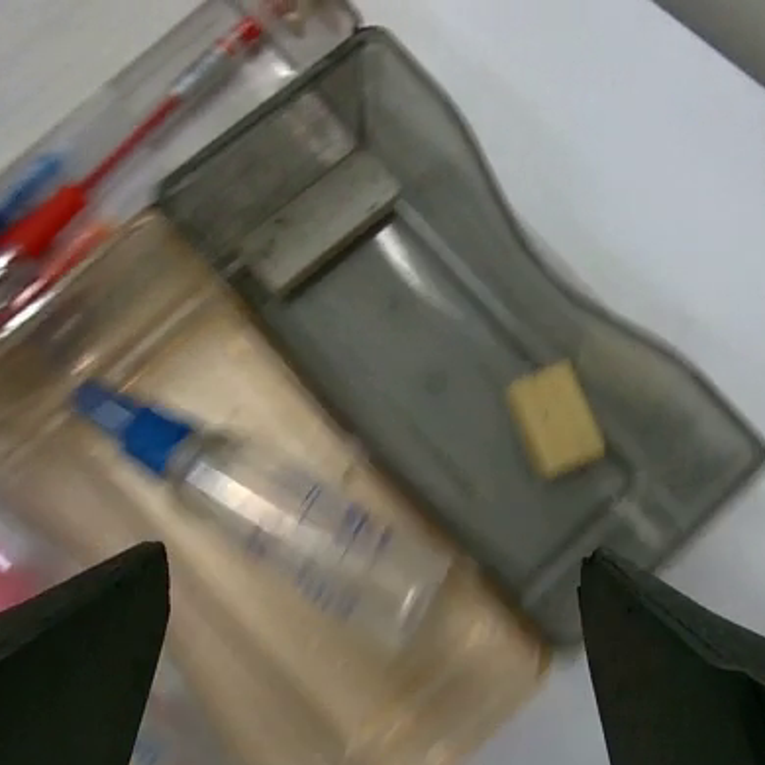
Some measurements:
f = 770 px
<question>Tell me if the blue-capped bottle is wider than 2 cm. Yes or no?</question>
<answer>Yes</answer>
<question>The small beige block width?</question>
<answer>2.4 cm</answer>
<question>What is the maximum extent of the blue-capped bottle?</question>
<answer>12.7 cm</answer>
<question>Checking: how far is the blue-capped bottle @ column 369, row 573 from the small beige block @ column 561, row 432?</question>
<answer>7.6 cm</answer>
